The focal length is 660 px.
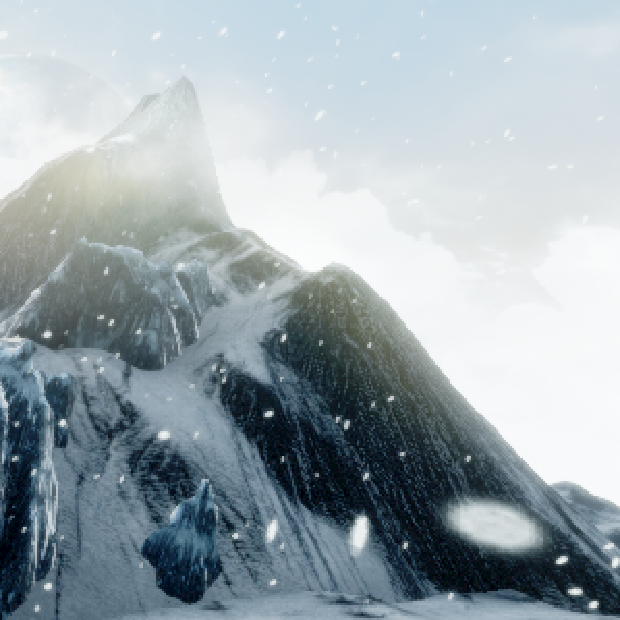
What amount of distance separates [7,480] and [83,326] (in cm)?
867

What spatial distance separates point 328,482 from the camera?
1873cm

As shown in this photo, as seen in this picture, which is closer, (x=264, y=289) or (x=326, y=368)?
(x=326, y=368)

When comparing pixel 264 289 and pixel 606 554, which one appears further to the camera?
pixel 264 289

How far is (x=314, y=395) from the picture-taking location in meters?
21.3

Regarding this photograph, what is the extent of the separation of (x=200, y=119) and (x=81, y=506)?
4281 cm

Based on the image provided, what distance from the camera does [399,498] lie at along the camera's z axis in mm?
19583

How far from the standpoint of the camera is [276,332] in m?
23.7

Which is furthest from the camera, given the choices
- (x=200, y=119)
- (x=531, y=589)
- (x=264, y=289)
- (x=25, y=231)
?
(x=200, y=119)

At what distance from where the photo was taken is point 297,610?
43.7ft

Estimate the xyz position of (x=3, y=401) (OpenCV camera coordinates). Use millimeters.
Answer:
(-6592, 1938, 13886)

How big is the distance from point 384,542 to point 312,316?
838 centimetres

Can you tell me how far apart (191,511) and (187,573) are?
1.52 meters

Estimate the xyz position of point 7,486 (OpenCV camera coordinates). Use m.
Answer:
(-6.04, 3.43, 13.16)

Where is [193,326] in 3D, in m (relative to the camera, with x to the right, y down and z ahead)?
(-4.18, 0.51, 23.35)

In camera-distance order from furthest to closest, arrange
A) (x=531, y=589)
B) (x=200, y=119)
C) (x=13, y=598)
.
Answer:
(x=200, y=119), (x=531, y=589), (x=13, y=598)

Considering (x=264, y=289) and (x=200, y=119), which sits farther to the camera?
(x=200, y=119)

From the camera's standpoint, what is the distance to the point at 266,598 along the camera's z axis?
1407 cm

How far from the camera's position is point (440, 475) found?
820 inches

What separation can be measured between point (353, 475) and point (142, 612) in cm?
766

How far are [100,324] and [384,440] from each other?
9.49 meters

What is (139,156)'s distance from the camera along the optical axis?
4528cm

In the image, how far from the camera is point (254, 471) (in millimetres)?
17573
